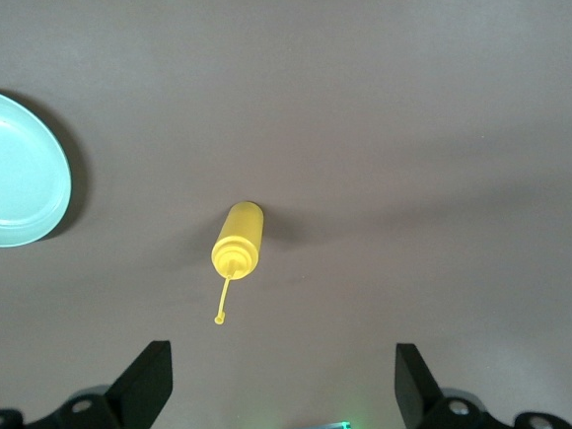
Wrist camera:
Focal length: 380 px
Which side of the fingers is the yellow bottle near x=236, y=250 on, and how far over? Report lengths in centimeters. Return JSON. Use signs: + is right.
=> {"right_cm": -6.2}
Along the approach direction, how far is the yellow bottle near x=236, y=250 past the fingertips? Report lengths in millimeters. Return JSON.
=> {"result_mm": 215}
